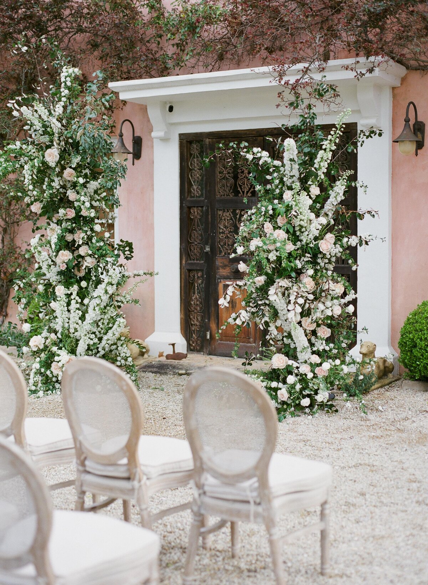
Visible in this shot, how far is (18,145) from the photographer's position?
231 inches

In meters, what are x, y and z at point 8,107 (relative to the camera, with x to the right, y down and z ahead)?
(-2.49, -2.24, 8.56)

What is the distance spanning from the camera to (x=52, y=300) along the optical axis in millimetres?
6215

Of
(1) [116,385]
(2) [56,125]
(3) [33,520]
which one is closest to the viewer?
(3) [33,520]

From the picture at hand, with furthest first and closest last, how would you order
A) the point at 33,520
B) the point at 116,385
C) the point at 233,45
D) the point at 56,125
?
1. the point at 233,45
2. the point at 56,125
3. the point at 116,385
4. the point at 33,520

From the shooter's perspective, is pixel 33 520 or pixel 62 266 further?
pixel 62 266

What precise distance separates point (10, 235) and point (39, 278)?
297 cm

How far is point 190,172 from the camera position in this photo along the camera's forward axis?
7.79 metres

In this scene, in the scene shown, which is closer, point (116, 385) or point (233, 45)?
point (116, 385)

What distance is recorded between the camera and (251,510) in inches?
99.9

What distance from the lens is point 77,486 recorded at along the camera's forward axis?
2.91 meters

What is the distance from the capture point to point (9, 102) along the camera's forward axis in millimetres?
5656

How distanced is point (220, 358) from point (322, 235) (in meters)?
2.68

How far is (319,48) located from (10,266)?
460cm

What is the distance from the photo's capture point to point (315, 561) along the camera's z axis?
298 centimetres

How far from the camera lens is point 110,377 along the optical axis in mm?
2703

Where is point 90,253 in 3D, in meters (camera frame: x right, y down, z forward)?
(-1.07, -0.33, 6.14)

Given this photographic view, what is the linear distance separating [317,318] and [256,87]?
255cm

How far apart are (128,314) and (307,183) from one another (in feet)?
11.6

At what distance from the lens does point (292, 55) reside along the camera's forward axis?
21.9 feet

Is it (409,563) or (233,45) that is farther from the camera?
(233,45)

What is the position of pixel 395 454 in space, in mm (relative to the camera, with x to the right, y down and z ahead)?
(1143, 1021, 4453)

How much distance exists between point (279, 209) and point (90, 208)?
69.8 inches
